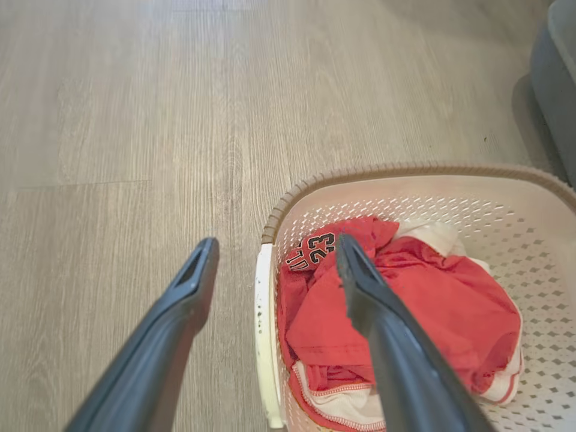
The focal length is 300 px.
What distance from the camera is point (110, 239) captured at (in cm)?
35.9

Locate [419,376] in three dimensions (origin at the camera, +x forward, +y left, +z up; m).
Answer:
(0.058, -0.026, -0.032)

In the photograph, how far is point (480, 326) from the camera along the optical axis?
0.944 feet

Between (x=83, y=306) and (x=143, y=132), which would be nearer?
(x=83, y=306)

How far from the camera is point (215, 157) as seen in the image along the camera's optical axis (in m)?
0.409

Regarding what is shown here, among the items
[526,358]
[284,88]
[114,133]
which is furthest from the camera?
[284,88]

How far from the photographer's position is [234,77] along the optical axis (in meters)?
0.458

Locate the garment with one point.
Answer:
[444,305]

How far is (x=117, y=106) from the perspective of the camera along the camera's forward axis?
42.7cm

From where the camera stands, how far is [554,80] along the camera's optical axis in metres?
0.372

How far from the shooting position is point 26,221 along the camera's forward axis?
362 millimetres

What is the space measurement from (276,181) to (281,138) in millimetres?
71

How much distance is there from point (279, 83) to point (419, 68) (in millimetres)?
249

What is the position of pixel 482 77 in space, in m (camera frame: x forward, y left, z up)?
(0.501, -0.344, 0.246)

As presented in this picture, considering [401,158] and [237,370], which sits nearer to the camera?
[237,370]

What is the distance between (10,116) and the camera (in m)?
0.410

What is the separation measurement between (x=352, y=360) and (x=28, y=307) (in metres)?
0.360

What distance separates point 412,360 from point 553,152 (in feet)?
1.914
